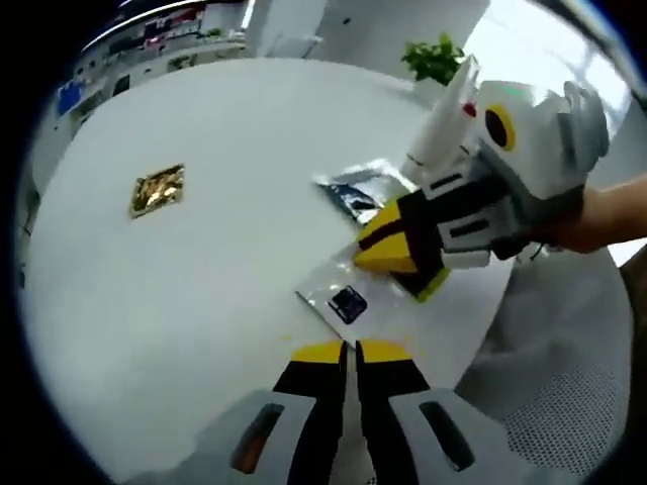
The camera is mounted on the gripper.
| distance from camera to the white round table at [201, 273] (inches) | 5.1 |
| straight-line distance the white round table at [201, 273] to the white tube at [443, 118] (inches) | 10.6 |
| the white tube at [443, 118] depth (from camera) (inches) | 7.3 |
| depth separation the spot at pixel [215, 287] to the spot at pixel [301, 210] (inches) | 2.3 |
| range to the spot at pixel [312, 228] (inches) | 7.0 |
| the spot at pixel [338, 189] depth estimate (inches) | 8.3 |
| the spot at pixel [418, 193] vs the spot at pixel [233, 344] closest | spot at pixel [233, 344] |
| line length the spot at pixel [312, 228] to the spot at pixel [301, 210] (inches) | 0.9 |
